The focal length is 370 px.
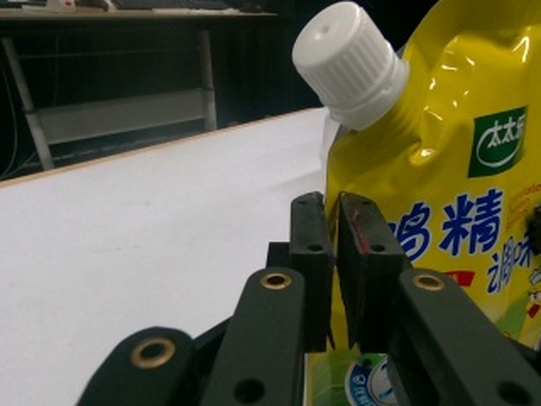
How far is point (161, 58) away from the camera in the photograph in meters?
1.646

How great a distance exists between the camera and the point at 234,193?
398 millimetres

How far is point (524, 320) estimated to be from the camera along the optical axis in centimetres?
16.2

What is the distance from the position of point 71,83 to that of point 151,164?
1.323m

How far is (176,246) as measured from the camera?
0.321 m

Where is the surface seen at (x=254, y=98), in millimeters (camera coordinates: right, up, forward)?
(-81, 548, 1947)

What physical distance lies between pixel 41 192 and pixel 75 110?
4.394ft

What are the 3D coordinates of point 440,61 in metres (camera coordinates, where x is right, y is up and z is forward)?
(0.055, 0.046, 0.114)

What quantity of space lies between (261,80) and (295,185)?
5.369 ft

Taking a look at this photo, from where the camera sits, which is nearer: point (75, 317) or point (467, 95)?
point (467, 95)

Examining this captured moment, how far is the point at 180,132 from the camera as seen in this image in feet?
5.974

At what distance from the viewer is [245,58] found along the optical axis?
1840 millimetres

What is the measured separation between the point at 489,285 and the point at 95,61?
1715 millimetres

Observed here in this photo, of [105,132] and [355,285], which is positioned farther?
[105,132]

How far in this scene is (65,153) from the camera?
162.8 centimetres

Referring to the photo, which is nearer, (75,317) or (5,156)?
(75,317)

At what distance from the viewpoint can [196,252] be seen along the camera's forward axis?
314 mm
